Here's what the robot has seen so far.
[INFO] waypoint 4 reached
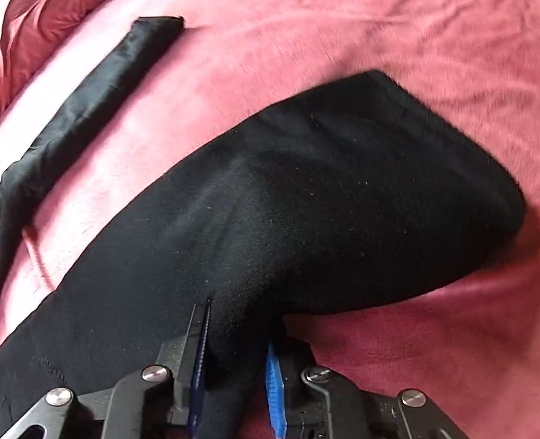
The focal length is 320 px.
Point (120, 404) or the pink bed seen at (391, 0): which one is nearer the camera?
Point (120, 404) is the nearer one.

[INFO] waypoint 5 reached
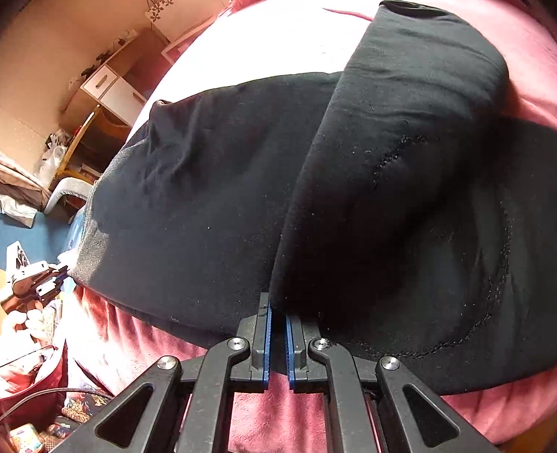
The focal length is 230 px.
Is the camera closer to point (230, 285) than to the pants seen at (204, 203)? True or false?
True

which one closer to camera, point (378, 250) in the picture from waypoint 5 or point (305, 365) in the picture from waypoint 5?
Should be point (305, 365) in the picture from waypoint 5.

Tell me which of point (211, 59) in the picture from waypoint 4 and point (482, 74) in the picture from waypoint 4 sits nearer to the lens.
Going with point (482, 74) in the picture from waypoint 4.

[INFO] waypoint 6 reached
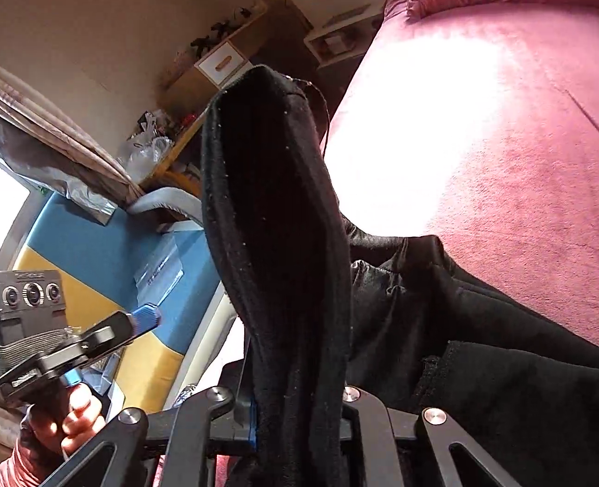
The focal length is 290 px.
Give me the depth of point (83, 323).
Depth: 103.1 cm.

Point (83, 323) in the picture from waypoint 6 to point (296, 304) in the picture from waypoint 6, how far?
I'd say 144.0 cm.

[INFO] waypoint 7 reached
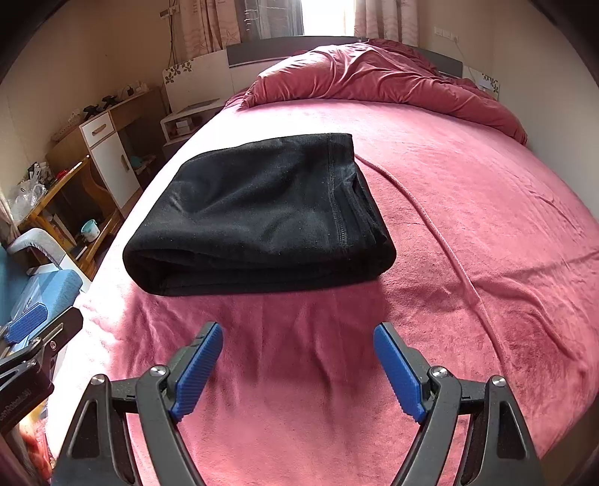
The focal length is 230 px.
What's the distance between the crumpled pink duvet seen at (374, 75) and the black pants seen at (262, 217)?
The distance is about 120.8 cm.

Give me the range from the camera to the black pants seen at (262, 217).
About 25.7 cm.

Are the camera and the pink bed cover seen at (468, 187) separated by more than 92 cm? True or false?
False

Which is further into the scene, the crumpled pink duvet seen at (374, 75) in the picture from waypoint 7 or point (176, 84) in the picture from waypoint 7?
That would be point (176, 84) in the picture from waypoint 7.

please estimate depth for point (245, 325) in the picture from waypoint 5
Close to 9.1 cm.

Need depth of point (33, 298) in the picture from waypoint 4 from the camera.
I'd estimate 24.6 cm.

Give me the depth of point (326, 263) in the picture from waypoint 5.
I'd say 11.2 cm.

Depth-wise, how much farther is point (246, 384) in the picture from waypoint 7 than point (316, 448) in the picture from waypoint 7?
It's 4.6 cm farther away.

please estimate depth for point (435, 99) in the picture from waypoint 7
Estimated at 86.1 cm.

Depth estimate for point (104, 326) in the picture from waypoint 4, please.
About 18.0 cm from the camera.

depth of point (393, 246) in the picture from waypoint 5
Point (393, 246) in the picture from waypoint 5 sits about 11.7 cm away.

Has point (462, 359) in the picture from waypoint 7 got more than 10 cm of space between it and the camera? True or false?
True

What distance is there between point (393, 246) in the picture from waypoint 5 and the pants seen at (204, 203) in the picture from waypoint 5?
approx 13.3 cm

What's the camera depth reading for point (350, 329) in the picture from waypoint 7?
I'd estimate 24.2 cm.

